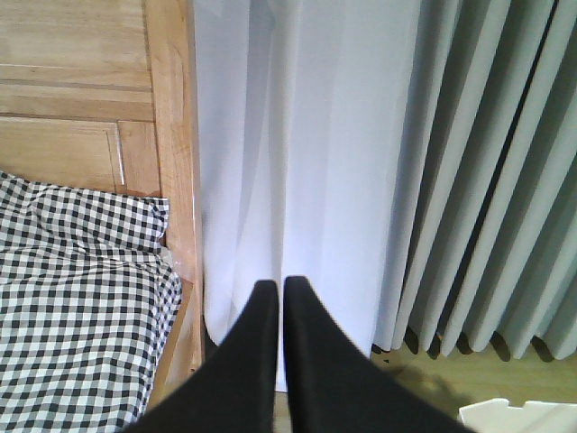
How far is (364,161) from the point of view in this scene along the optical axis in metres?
0.90

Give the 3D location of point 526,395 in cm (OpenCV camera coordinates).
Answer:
(67.3, 53.8, 122.7)

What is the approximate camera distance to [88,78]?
2.429 feet

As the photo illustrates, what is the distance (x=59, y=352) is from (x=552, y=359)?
4.451ft

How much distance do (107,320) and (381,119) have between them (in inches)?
23.40

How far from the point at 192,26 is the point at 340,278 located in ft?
1.98

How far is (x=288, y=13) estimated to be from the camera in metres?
0.75

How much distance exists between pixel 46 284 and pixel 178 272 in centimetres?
26.8

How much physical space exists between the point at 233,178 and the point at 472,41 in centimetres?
54.3

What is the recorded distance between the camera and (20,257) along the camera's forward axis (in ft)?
2.32

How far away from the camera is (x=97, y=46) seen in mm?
717

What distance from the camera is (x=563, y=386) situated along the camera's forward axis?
1.26 meters

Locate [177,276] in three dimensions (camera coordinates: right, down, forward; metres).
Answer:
(-0.194, 0.151, 0.858)

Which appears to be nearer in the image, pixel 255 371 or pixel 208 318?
pixel 255 371

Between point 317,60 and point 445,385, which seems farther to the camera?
point 445,385

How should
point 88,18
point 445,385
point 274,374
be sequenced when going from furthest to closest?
point 445,385 → point 88,18 → point 274,374

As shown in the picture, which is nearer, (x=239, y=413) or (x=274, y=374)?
(x=239, y=413)

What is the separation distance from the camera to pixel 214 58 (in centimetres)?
84.9

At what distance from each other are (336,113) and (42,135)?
53.5 centimetres

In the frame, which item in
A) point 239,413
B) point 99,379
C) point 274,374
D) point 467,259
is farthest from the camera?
point 467,259

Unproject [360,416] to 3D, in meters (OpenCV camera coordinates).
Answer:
(0.011, 0.030, 0.061)

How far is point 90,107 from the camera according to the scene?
30.07 inches

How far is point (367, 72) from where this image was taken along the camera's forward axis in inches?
32.79
